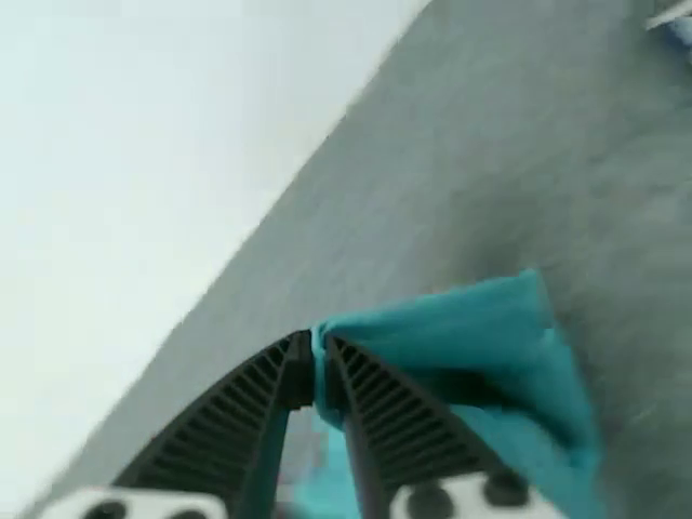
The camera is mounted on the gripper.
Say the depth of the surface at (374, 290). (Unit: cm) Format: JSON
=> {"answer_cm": 42.7}
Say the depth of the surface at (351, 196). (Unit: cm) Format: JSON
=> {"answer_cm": 48.0}
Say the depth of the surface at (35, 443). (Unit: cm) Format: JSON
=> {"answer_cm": 53.1}
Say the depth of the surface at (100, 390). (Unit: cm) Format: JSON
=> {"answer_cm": 54.4}
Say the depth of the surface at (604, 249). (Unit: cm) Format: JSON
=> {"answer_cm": 34.7}
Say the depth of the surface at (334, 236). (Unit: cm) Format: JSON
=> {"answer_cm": 47.2}
